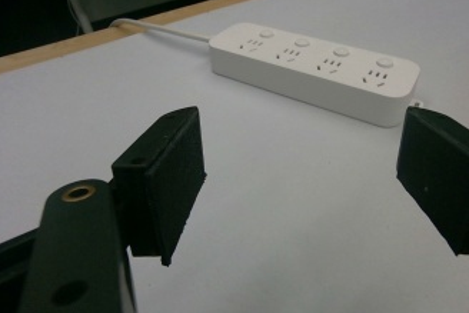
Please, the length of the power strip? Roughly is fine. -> From one end to the other, the power strip is roughly 20 cm.
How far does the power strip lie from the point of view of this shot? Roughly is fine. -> The power strip is at a depth of 26 cm.
